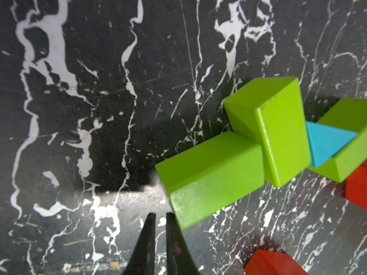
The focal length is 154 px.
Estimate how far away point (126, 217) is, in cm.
10.9
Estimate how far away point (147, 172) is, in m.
0.10
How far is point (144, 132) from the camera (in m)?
0.10
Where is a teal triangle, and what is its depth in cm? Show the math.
Position in the image: (327, 145)
Endpoints: (324, 162), (332, 126)
Apparent size = √((332 - 324)² + (162 - 126)²) = 37 px
Physical size ≈ 2.3 cm
Distance from the camera = focal length × physical size / apparent size = 154 × 2.3 / 37 = 9.6 cm
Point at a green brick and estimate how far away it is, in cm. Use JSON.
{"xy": [211, 176], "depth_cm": 8.3}
